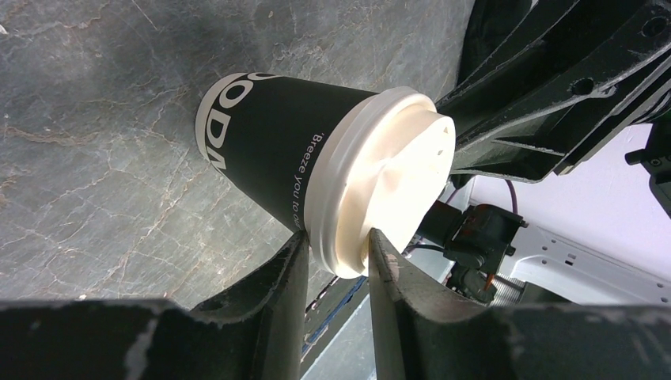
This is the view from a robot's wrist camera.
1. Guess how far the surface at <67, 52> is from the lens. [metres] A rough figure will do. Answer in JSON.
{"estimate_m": 0.13}
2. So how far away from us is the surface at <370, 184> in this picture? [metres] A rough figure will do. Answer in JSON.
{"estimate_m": 0.12}
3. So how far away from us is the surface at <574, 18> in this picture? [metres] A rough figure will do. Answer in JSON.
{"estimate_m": 0.17}
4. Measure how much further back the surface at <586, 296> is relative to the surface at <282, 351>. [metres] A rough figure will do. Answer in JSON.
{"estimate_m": 0.32}
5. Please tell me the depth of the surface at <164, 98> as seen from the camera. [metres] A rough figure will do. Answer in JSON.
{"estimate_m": 0.17}
